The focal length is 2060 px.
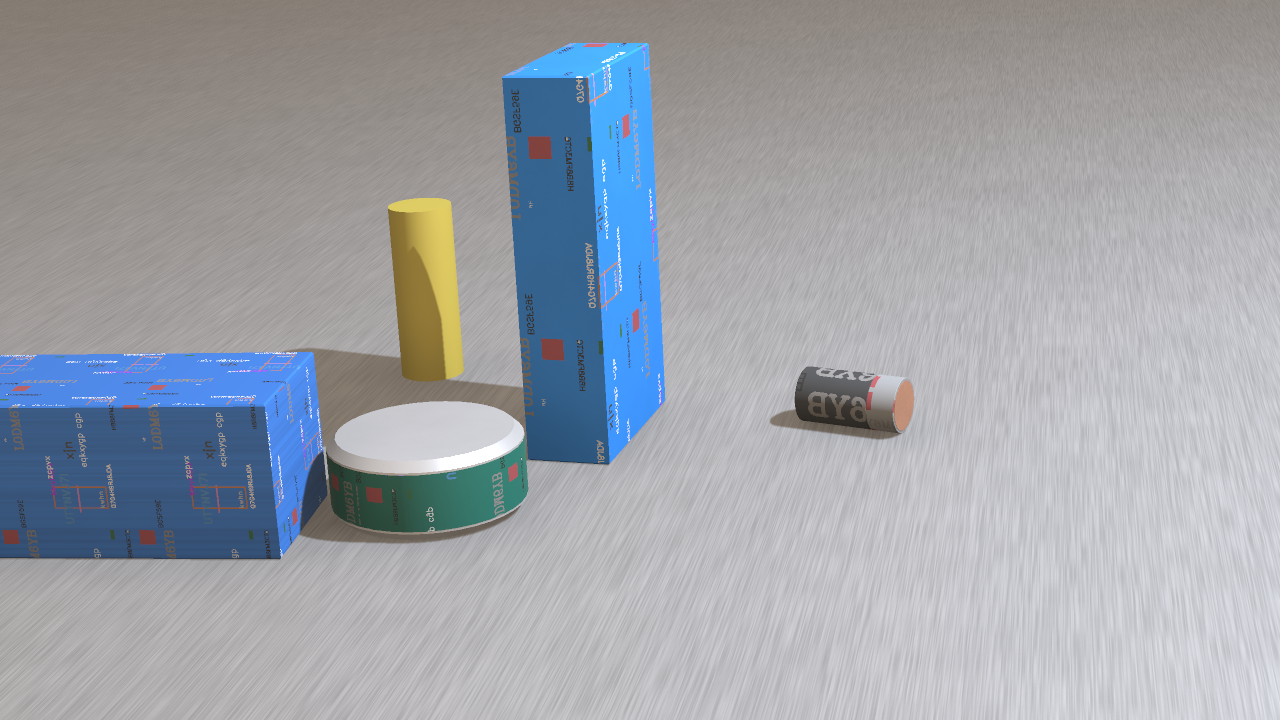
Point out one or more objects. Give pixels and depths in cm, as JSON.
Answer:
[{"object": "cylinder", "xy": [426, 289], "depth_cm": 105.1}, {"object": "box", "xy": [585, 248], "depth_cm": 90.4}]

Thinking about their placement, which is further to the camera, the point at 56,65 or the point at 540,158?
the point at 56,65

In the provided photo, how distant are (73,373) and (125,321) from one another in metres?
0.334

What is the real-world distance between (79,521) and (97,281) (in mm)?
476

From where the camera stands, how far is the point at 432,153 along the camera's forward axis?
5.376ft

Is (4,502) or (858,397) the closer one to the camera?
(4,502)

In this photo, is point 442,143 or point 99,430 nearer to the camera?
point 99,430

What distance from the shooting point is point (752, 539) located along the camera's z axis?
0.841 metres

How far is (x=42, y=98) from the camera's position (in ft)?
6.526

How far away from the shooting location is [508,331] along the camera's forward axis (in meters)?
1.146

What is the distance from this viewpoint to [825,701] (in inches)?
27.56

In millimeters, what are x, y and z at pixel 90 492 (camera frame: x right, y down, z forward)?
(-225, 54, 845)

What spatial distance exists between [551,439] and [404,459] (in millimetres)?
105

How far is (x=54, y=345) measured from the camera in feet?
3.817

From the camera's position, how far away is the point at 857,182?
146.4 centimetres

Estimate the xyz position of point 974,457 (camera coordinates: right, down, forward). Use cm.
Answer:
(14.9, 4.4, 91.9)

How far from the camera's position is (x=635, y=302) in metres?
0.960

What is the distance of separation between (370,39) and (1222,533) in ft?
5.226
